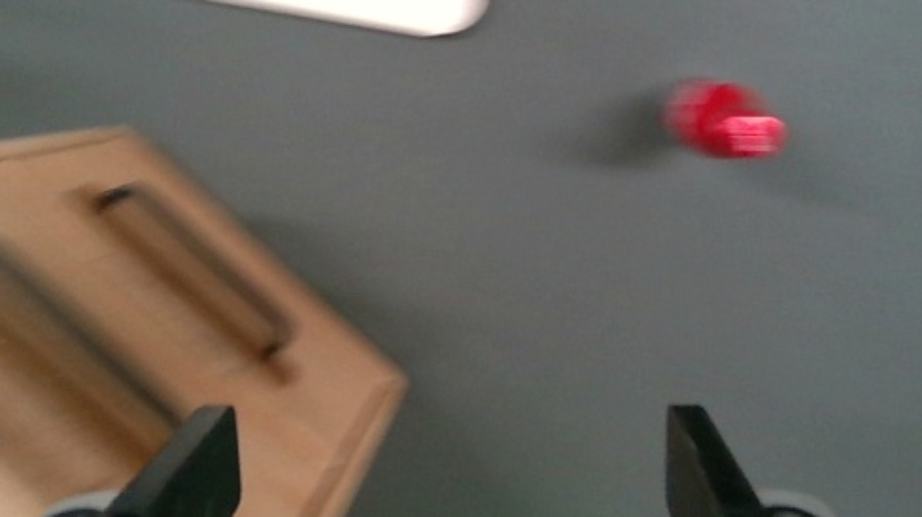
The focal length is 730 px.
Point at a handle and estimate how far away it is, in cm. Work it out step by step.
Pixel: (138, 216)
Opposite edges: (110, 190), (279, 346)
Size in pixels = sqrt((279 - 110)**2 + (346 - 190)**2) = 230 px
Actual size ~ 17.4 cm
Depth = focal length * actual size / size in pixels = 730 * 17.4 / 230 = 55.2 cm
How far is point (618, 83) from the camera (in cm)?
60.0
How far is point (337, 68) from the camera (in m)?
0.617
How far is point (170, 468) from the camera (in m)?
0.117
